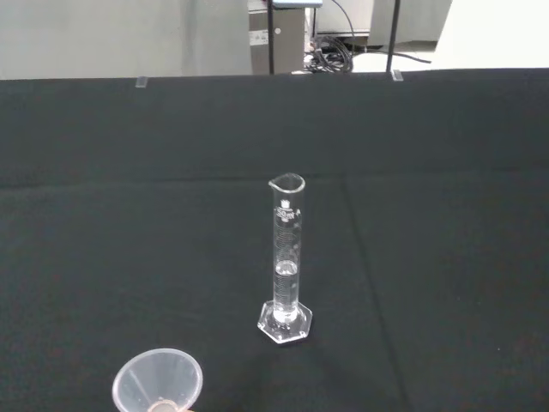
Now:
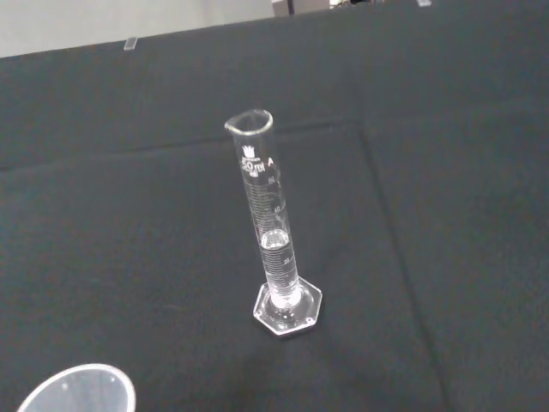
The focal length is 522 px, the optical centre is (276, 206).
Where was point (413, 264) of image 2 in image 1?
[382, 296]
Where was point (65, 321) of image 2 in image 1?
[99, 321]
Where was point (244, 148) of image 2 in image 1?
[282, 201]
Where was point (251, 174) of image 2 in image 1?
[283, 220]
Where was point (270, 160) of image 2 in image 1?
[298, 210]
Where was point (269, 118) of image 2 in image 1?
[302, 182]
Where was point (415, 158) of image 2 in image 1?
[385, 211]
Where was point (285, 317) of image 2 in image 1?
[283, 329]
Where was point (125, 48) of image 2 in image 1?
[137, 86]
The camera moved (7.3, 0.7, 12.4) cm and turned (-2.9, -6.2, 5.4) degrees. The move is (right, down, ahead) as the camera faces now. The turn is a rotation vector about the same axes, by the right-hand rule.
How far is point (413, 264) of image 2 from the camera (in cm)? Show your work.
Match in image 1: (382, 296)
Lens distortion: small
Corrected for the turn = (382, 296) rotated by (2.9, 6.2, -5.4) degrees = (448, 258)
Parallax in x = 448 - 413 = 35 px
Pixels from centre = 448 - 276 = 172 px
Depth = (focal length * move right - pixels from centre * move ahead) / parallax = (522 * 7.3 - 172 * 12.4) / 35 = (3810.6 - 2132.8) / 35 = 1677.8 / 35 = 47.9 cm
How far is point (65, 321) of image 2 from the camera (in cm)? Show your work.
Match in image 1: (99, 321)
Lens distortion: small
Corrected for the turn = (99, 321) rotated by (2.9, 6.2, -5.4) degrees = (171, 304)
Parallax in x = 171 - 65 = 106 px
Pixels from centre = 171 - 276 = -105 px
Depth = (focal length * move right - pixels from centre * move ahead) / parallax = (522 * 7.3 - (-105) * 12.4) / 106 = (3810.6 - (-1302)) / 106 = 5112.6 / 106 = 48.2 cm
